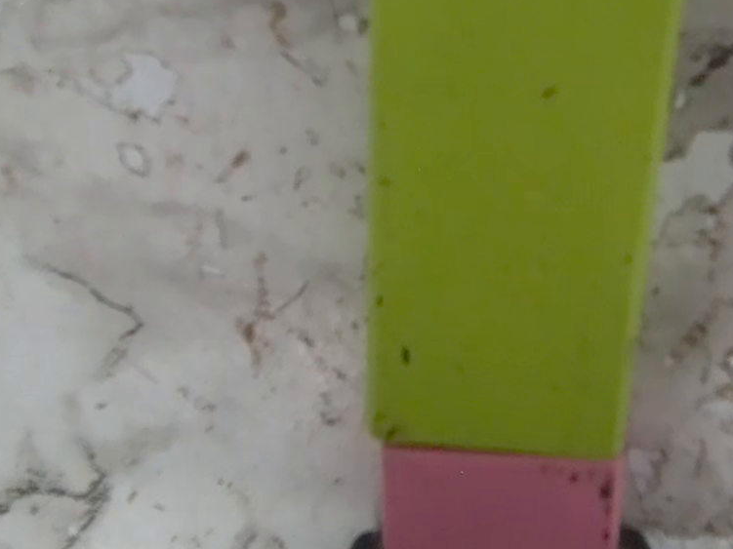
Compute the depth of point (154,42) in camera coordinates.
85 mm.
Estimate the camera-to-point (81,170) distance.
94 mm.
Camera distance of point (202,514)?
112 mm.
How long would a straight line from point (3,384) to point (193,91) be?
54 mm.
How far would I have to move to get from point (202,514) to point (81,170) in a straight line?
52 mm.
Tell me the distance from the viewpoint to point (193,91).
86 mm.
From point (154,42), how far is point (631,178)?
60 mm.
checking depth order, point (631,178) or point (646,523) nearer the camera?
Point (631,178).
